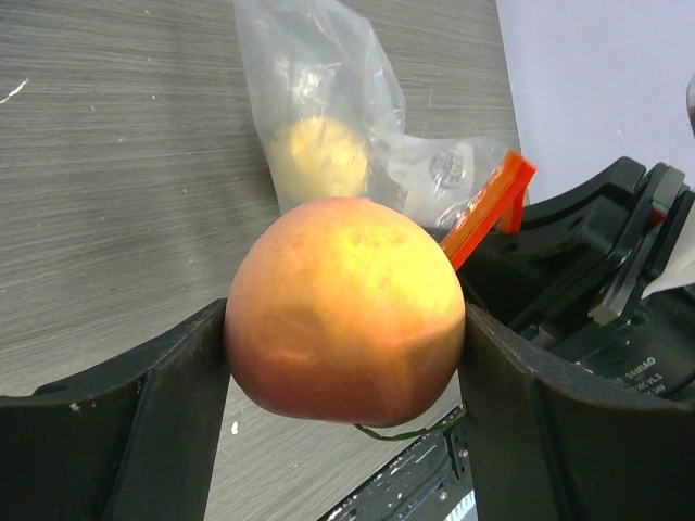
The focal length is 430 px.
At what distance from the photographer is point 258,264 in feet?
0.390

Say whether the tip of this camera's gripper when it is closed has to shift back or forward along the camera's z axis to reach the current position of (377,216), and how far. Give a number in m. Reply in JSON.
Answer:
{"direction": "back", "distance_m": 0.023}

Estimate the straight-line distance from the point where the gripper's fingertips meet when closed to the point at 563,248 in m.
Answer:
0.088

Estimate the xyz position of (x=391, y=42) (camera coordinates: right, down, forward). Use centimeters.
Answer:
(5.1, -25.7, 49.5)

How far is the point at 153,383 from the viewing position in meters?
0.084

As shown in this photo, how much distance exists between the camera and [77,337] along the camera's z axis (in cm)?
26.6

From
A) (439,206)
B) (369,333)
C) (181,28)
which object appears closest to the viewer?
(369,333)

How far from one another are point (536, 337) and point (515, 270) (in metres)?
0.031

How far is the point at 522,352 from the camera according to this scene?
9.8 centimetres

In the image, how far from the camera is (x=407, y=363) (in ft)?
0.360

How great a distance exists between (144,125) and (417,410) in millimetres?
285

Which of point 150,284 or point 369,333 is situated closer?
point 369,333

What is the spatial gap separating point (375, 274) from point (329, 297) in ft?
0.044

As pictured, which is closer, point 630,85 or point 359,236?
point 359,236

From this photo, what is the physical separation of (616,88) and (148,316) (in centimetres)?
72.1

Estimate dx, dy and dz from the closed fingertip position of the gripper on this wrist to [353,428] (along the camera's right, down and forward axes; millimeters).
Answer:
(8, 146, 268)

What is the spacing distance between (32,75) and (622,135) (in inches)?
29.22

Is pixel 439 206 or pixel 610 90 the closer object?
pixel 439 206

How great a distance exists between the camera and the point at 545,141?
0.736 meters

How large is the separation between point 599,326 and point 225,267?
26.3 centimetres

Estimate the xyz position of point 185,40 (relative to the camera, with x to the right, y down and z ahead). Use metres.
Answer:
(-0.126, -0.172, 0.327)

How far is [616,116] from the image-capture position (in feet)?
2.149

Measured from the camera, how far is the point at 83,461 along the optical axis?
62 millimetres

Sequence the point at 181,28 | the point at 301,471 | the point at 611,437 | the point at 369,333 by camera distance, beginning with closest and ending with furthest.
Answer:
the point at 611,437
the point at 369,333
the point at 181,28
the point at 301,471

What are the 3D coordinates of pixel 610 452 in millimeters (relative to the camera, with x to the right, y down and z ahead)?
(36, 26, 58)

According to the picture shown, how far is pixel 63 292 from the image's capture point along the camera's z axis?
0.862ft

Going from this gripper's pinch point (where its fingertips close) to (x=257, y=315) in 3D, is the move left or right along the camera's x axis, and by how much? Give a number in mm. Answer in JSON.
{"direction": "left", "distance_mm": 22}
